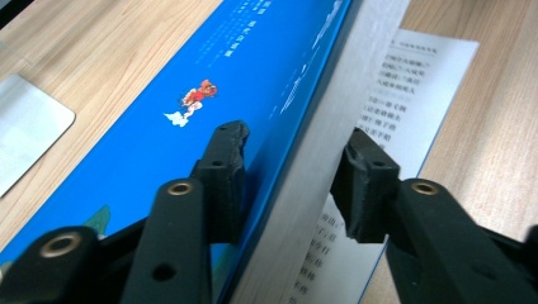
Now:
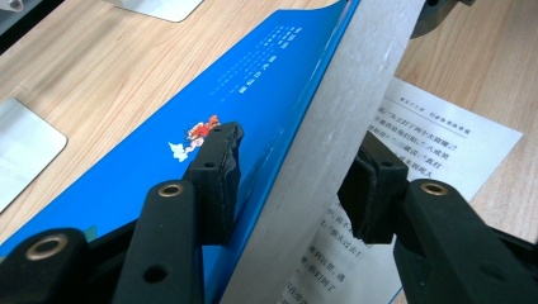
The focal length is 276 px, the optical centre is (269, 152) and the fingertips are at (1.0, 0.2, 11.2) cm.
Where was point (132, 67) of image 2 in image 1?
[140, 42]
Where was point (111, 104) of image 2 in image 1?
[119, 79]
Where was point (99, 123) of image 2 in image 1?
[108, 98]
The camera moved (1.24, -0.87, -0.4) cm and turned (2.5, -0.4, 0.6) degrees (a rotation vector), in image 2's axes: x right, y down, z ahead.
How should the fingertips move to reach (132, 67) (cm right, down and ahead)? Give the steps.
Same point in image 1: (140, 42)
Lens distortion: small
Without the rotation = (140, 42) rotated by (-2.5, 0.4, -0.6) degrees = (143, 57)
Shift in x = 143 - 132 = 11 px
Pixels from centre = 143 - 269 = -126 px
Depth = (focal length * move right - pixels from centre * move ahead) / shift = (276 * 1.24 - (-126) * (-0.4)) / 11 = (342.24 - 50.4) / 11 = 291.84 / 11 = 26.5 cm
Right of the camera = (x - centre x) * depth / focal length = (132 - 269) * 26.5 / 276 = -13.2 cm
Down from the camera = (y - centre y) * depth / focal length = (67 - 152) * 26.5 / 276 = -8.2 cm
Offset = (right, down, depth) - fingertips = (-13.2, -8.2, 26.5) - (1.0, 0.2, 11.2) = (-14.2, -8.4, 15.3) cm
Would closing now pinch that exact spot? no
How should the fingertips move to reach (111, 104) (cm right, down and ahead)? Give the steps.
Same point in image 1: (119, 79)
Lens distortion: small
Without the rotation = (119, 79) rotated by (-2.5, 0.4, -0.6) degrees = (122, 94)
Shift in x = 122 - 111 = 11 px
Pixels from centre = 122 - 269 = -147 px
Depth = (focal length * move right - pixels from centre * move ahead) / shift = (276 * 1.24 - (-147) * (-0.4)) / 11 = (342.24 - 58.8) / 11 = 283.44 / 11 = 25.8 cm
Right of the camera = (x - centre x) * depth / focal length = (111 - 269) * 25.8 / 276 = -14.8 cm
Down from the camera = (y - centre y) * depth / focal length = (104 - 152) * 25.8 / 276 = -4.5 cm
Offset = (right, down, depth) - fingertips = (-14.8, -4.5, 25.8) - (1.0, 0.2, 11.2) = (-15.8, -4.7, 14.6) cm
Would closing now pinch that exact spot? no
